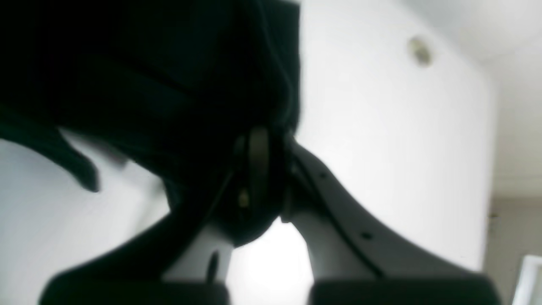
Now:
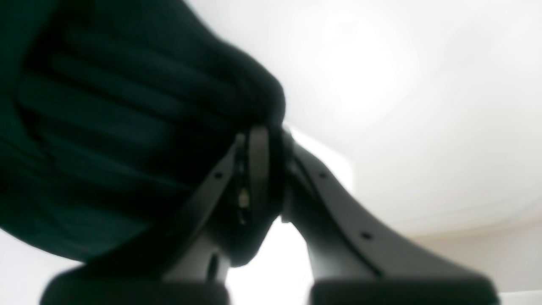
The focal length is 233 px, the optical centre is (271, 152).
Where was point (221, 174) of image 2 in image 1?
on the gripper
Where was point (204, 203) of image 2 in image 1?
on the gripper
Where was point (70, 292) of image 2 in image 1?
on the gripper
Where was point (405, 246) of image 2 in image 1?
on the gripper
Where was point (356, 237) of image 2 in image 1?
on the gripper
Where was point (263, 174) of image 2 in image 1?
moved
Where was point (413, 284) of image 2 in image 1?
on the gripper
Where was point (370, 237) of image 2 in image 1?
on the gripper
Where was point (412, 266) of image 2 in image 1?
on the gripper
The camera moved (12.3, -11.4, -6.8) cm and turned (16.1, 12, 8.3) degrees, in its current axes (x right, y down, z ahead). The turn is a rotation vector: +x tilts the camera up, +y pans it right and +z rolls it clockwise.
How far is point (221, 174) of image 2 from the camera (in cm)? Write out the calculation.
Same point in image 1: it moves with the camera, so can't triangulate
Estimated depth: about 8.8 cm
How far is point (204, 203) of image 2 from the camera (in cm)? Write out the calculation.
Same point in image 1: it moves with the camera, so can't triangulate
Estimated depth: about 7.2 cm
